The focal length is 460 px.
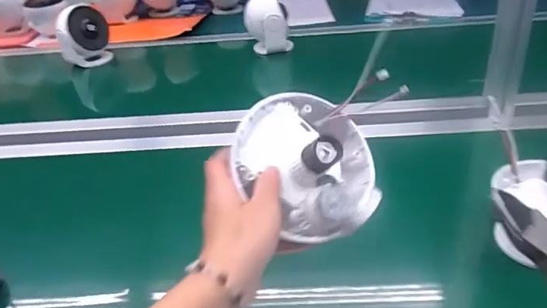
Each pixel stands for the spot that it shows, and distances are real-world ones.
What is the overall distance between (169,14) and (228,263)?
1275 mm

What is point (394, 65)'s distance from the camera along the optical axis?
123.2 cm

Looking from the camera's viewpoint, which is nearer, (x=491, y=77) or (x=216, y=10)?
(x=491, y=77)

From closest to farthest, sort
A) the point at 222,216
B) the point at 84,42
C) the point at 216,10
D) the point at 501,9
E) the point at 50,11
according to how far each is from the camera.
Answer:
the point at 222,216
the point at 501,9
the point at 84,42
the point at 50,11
the point at 216,10

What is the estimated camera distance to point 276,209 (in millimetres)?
317

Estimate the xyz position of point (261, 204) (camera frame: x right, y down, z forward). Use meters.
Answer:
(-0.008, 0.035, 0.317)

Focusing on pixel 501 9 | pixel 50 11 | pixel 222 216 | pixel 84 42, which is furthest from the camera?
pixel 50 11

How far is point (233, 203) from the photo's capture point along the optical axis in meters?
0.318

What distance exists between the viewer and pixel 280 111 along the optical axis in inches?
14.83

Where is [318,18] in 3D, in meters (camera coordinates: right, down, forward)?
(0.127, -0.371, 1.278)

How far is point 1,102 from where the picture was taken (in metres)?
1.542

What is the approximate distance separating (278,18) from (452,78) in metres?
0.486

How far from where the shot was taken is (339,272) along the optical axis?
112.4 centimetres

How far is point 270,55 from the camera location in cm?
109.2

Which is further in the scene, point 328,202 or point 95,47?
point 95,47

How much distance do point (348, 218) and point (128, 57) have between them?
4.276 ft

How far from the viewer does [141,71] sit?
1.475 meters

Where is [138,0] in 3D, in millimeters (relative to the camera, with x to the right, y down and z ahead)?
(-386, -443, 1383)

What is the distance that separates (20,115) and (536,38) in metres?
2.091

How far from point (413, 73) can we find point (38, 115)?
1.277 m

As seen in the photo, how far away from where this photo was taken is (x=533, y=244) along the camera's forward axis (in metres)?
0.195

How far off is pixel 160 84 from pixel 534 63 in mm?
1662
